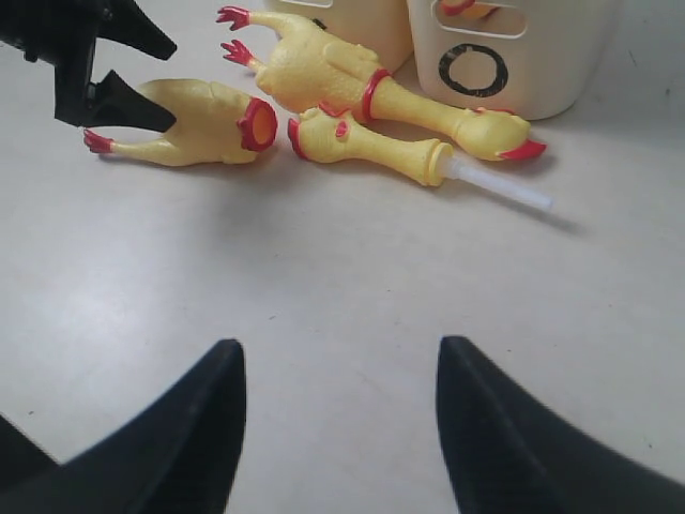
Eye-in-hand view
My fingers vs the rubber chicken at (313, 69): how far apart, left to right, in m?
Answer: For the rubber chicken at (313, 69): 0.021 m to the left.
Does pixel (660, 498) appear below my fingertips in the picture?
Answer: Yes.
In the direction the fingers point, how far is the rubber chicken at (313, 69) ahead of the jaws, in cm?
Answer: 41.8 cm along the approach axis.
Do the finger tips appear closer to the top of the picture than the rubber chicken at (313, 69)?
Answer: No.
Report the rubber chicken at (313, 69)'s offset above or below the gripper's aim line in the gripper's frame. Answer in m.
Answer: For the arm to point straight at the rubber chicken at (313, 69), its up/down shift in the gripper frame is 0.044 m up.
